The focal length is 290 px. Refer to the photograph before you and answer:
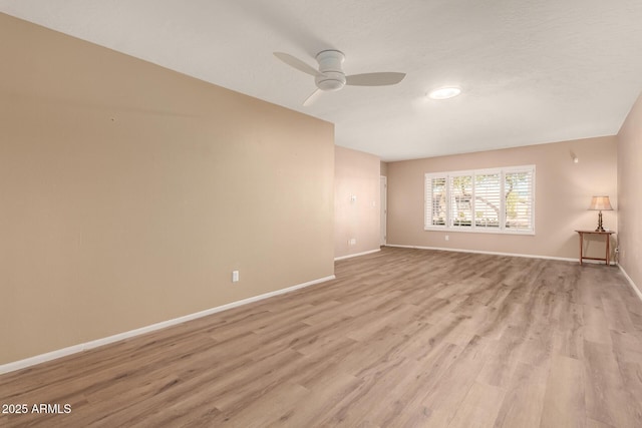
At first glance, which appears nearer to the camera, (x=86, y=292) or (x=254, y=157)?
(x=86, y=292)

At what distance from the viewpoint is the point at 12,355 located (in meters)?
2.18

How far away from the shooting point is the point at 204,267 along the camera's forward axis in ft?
10.7

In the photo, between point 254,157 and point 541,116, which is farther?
point 541,116

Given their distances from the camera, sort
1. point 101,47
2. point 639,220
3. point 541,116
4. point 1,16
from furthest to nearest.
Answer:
1. point 541,116
2. point 639,220
3. point 101,47
4. point 1,16

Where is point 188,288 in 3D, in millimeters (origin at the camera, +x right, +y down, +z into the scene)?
(-1420, 793, 3143)

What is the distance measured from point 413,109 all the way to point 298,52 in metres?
2.21

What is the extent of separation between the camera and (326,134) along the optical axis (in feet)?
15.9

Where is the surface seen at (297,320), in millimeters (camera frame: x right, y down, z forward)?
(-250, 1128, 3121)

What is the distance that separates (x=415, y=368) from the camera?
216 cm

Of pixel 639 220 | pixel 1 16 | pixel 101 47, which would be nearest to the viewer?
pixel 1 16

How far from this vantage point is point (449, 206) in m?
7.93

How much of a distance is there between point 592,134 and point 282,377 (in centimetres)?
728

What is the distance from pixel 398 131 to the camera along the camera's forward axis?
18.2 ft

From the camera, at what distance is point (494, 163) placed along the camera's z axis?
7.21 meters

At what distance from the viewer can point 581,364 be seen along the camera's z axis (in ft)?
7.21

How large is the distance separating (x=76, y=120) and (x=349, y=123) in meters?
3.66

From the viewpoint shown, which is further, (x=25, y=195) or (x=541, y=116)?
(x=541, y=116)

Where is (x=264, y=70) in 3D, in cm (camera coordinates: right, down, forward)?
(-59, -149, 306)

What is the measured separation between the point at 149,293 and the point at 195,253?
0.56 meters

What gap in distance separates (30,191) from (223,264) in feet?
5.83

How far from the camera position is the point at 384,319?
10.2ft

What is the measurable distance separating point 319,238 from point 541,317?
293 centimetres
